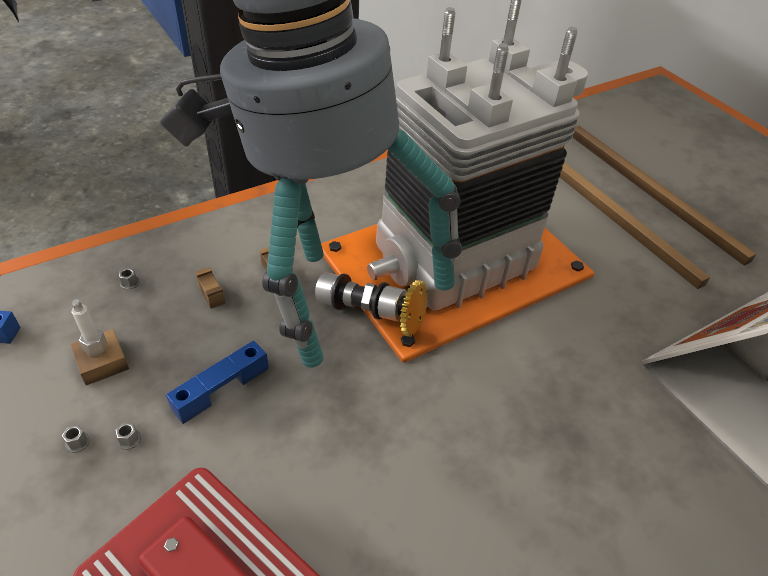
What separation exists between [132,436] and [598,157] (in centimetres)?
59.3

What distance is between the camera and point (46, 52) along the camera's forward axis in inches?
97.34

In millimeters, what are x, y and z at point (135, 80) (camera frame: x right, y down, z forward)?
(-917, -765, 2365)

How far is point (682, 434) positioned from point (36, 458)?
48.9 cm

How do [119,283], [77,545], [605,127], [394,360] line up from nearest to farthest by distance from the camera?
[77,545]
[394,360]
[119,283]
[605,127]

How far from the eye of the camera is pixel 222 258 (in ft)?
2.02

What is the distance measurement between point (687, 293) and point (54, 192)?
183.0cm

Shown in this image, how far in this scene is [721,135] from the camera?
0.81 metres

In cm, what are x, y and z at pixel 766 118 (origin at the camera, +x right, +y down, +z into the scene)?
(60.7, -26.9, 101.7)

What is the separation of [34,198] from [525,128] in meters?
1.81

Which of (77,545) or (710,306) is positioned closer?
(77,545)

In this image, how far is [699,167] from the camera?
76.3 cm

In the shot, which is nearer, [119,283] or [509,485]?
[509,485]

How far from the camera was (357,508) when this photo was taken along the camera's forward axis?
17.72 inches

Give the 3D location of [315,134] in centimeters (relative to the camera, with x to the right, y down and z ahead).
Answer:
(-3.8, -8.5, 35.6)

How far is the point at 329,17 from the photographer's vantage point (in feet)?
1.12

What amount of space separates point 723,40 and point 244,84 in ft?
3.19

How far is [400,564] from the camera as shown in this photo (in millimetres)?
425

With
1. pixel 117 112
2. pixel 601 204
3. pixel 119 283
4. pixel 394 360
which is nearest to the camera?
pixel 394 360

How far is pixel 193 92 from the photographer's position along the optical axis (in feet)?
1.34

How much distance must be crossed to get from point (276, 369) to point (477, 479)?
183 mm

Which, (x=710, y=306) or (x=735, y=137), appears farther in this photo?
(x=735, y=137)

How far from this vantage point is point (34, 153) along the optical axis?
2.03 m
